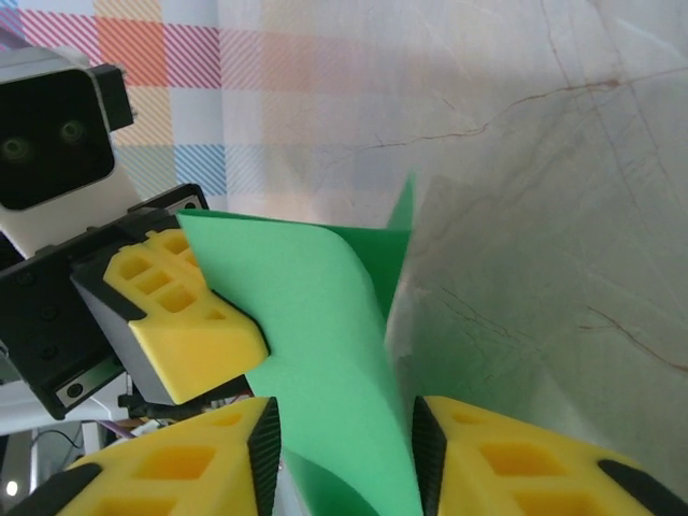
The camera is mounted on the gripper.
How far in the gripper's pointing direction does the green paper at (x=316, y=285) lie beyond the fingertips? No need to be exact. 2 cm more.
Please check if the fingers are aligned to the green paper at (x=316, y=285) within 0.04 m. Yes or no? Yes
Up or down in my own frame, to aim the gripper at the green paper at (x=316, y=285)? You'd move up.
